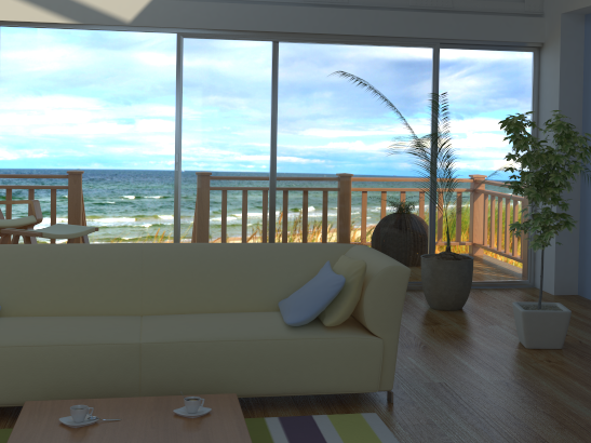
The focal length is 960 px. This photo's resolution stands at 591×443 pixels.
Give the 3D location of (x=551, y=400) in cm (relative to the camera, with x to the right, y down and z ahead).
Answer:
(122, 85, 457)

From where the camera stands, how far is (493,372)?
5.08 meters

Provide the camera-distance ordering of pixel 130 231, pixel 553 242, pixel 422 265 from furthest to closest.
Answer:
1. pixel 130 231
2. pixel 553 242
3. pixel 422 265

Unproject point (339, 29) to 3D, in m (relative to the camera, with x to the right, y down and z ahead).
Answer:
(0.34, -1.48, 7.31)

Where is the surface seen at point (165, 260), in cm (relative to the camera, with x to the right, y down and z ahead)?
(-65, 20, 493)

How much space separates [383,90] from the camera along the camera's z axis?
7.48 metres

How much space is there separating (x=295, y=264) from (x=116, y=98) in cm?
919

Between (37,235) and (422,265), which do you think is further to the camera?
(37,235)

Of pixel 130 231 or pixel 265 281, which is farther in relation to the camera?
pixel 130 231

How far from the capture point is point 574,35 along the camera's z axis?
23.9 feet

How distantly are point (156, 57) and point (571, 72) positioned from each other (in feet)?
25.1

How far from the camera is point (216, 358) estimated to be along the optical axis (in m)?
4.28

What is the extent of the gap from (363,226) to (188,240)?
4.47 feet

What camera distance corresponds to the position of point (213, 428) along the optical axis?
11.3 ft

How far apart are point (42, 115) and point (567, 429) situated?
10650 millimetres

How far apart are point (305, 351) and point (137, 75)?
9.94 m

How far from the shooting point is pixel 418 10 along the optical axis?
7482 mm

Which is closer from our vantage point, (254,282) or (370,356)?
(370,356)

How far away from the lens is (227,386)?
4301 mm

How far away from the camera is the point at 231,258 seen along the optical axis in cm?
499

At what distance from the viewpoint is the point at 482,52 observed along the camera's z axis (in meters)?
7.62

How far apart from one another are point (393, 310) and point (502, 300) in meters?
2.99

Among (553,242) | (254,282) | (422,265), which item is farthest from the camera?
(553,242)
